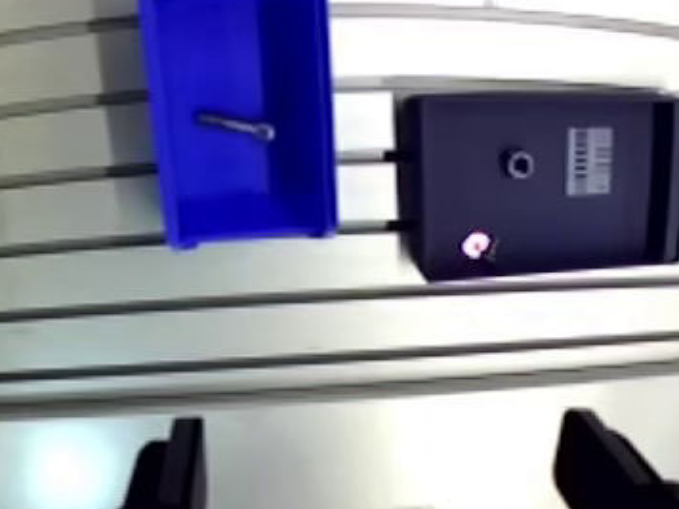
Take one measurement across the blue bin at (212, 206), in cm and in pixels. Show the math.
Real size ≈ 10.3 cm
Edge pixels: (149, 116), (333, 106)
Size in pixels = sqrt((333 - 149)^2 + (116 - 106)^2) = 184 px
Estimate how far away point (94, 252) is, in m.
0.500
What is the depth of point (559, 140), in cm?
46.8
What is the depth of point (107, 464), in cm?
56.3
